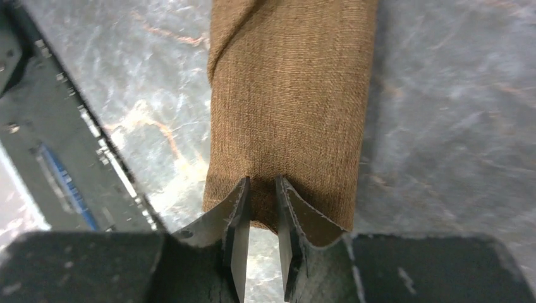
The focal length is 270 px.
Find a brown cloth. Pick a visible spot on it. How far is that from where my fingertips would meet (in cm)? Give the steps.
Where the fingertips would meet: at (263, 183), depth ~ 15.0 cm
Brown cloth: at (291, 56), depth ~ 13.8 cm
Forward = object depth - fingertip depth = 13.8 - 15.0 = -1.2 cm
Right of the fingertips ~ 1.4 cm
Down from the fingertips ~ -6.5 cm
Total distance = sqrt(forward**2 + right**2 + down**2) = sqrt((-1.2)**2 + 1.4**2 + (-6.5)**2) = 6.8 cm
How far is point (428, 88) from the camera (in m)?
0.12
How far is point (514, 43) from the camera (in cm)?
11.0
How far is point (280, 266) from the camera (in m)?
0.17
